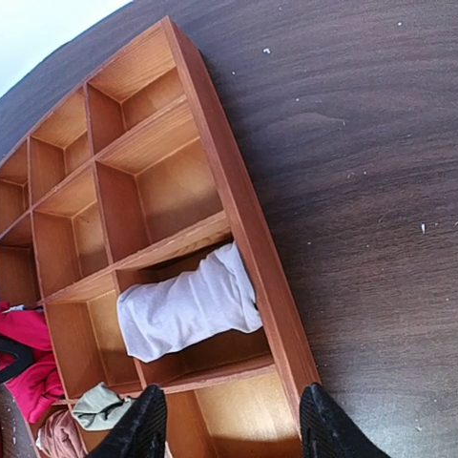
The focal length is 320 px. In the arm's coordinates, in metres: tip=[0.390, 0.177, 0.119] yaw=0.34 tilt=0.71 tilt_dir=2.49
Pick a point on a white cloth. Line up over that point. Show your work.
White cloth: at (164, 317)
Spot straight below the gripper: (285, 359)
Error right in the image: about -0.067 m
Error up in the image: about 0.020 m
Image right, in the arm's axes = (cos(yaw), sin(yaw)) = (cos(0.34), sin(0.34)) = (0.943, 0.333)
Image up, in the arm's axes = (-sin(yaw), cos(yaw)) = (-0.333, 0.943)
Move = error right * image right + error up * image up = -0.067 * (0.943, 0.333) + 0.020 * (-0.333, 0.943) = (-0.070, -0.003) m
New position = tip + move = (0.390, 0.177) + (-0.070, -0.003) = (0.320, 0.174) m
Distance to move = sqrt((-0.070)^2 + (-0.003)^2) = 0.070 m
Lined up before moving (within 0.02 m)? 0.070 >= 0.02, so no
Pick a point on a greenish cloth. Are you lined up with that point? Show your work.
Greenish cloth: at (99, 409)
Spot straight below the gripper: (285, 359)
Error right in the image: about -0.120 m
Error up in the image: about -0.048 m
Image right, in the arm's axes = (cos(yaw), sin(yaw)) = (cos(0.34), sin(0.34)) = (0.943, 0.333)
Image up, in the arm's axes = (-sin(yaw), cos(yaw)) = (-0.333, 0.943)
Move = error right * image right + error up * image up = -0.120 * (0.943, 0.333) + (-0.048) * (-0.333, 0.943) = (-0.097, -0.085) m
New position = tip + move = (0.390, 0.177) + (-0.097, -0.085) = (0.293, 0.092) m
Distance to move = sqrt((-0.097)^2 + (-0.085)^2) = 0.129 m
Lined up (within 0.02 m)? 0.129 >= 0.02, so no
